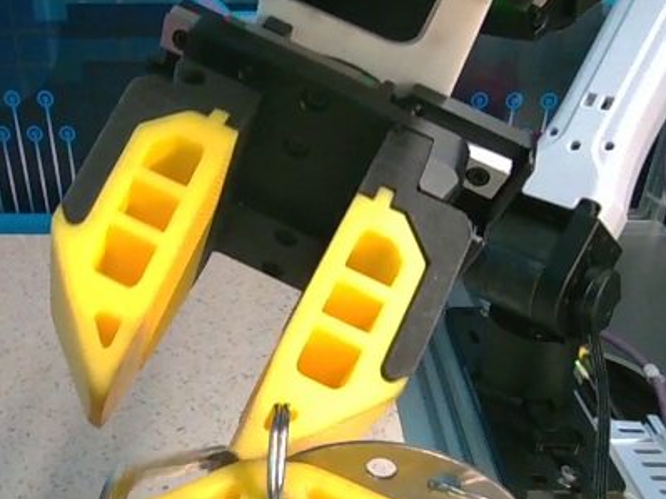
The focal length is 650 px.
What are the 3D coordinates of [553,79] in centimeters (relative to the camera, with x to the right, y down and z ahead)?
(21.8, -17.0, 67.7)

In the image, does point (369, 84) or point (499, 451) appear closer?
point (369, 84)

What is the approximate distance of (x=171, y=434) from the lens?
0.424 metres

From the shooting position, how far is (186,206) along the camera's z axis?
128mm

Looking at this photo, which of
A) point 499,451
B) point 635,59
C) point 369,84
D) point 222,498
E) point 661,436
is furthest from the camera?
point 661,436

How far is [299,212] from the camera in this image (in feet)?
0.577

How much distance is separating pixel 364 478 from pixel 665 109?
0.376 metres

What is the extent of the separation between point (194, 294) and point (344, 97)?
17.83 inches

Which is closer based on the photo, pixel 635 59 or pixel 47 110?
pixel 635 59

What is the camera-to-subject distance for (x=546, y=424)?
433 millimetres

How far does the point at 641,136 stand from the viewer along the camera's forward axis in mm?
392

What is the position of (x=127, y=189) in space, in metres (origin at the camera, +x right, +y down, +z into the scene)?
(-0.041, -0.012, 0.126)

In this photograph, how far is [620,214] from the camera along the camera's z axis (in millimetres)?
396

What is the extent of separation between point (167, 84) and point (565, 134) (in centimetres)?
31.3

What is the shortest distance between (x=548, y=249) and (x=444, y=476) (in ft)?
1.020

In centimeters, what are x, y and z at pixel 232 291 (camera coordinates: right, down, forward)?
(-9.2, 3.8, 58.6)

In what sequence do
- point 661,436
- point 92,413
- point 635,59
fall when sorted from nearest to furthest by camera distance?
point 92,413 → point 635,59 → point 661,436

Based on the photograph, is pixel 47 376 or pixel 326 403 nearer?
pixel 326 403

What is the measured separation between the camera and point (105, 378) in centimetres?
11.4

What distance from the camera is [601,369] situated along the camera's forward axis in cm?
44.0

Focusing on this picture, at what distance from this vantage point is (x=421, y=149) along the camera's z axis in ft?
0.480

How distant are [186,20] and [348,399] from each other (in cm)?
9.8

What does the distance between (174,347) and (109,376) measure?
40.6 centimetres
